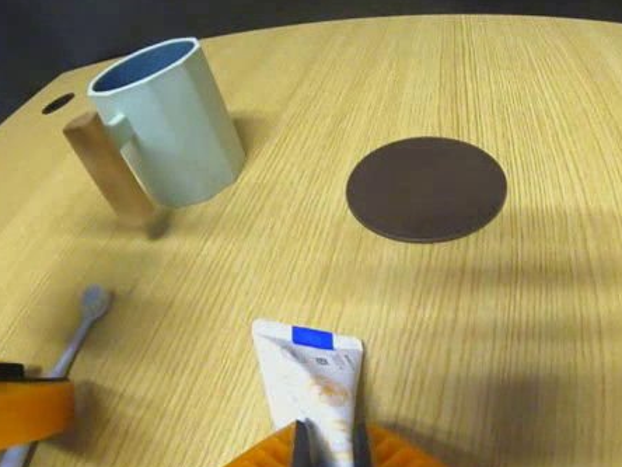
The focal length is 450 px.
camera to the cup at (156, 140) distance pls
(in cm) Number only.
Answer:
24.4
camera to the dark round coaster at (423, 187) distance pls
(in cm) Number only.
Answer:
24.5
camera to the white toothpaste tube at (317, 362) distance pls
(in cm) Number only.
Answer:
15.8
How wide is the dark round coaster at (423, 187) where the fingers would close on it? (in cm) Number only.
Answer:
9.1
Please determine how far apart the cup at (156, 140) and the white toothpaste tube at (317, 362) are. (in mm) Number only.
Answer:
175
